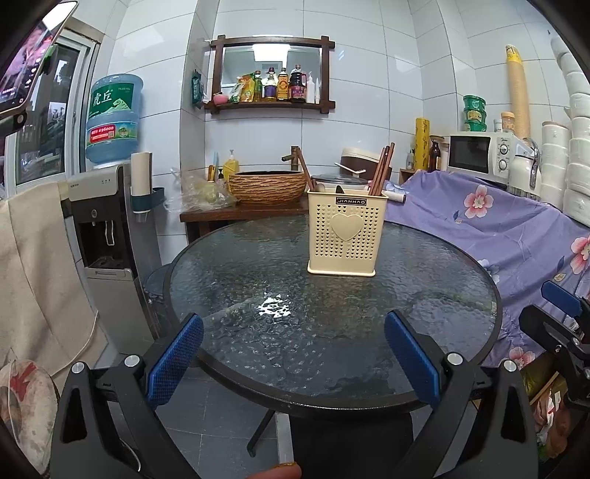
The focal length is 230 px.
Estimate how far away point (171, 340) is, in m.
0.08
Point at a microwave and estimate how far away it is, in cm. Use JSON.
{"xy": [474, 152], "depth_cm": 79.0}
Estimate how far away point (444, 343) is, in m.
0.24
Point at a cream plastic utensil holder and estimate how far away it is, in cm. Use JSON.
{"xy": [345, 223], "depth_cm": 38.6}
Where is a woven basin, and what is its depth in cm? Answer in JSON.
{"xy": [250, 186], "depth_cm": 94.1}
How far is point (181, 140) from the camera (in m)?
0.85
